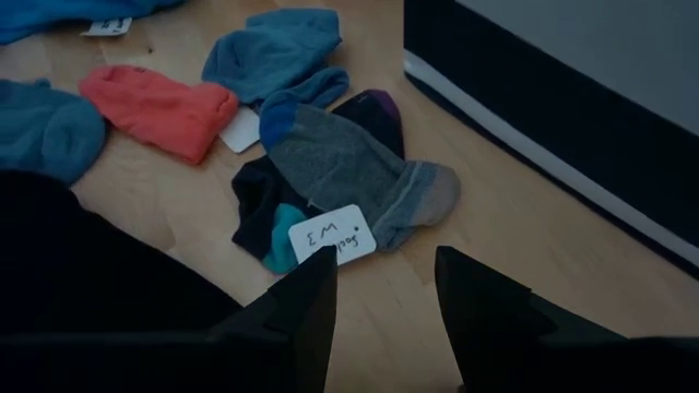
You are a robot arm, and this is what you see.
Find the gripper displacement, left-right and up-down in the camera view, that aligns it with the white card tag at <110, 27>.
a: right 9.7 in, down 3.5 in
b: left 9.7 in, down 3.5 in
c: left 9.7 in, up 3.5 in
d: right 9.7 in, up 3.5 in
c

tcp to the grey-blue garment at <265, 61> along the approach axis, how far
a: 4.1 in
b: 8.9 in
b

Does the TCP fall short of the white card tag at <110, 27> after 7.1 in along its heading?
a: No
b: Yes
b

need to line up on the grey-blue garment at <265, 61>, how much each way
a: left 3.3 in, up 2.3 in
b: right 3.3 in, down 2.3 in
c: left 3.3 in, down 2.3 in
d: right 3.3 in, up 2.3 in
a

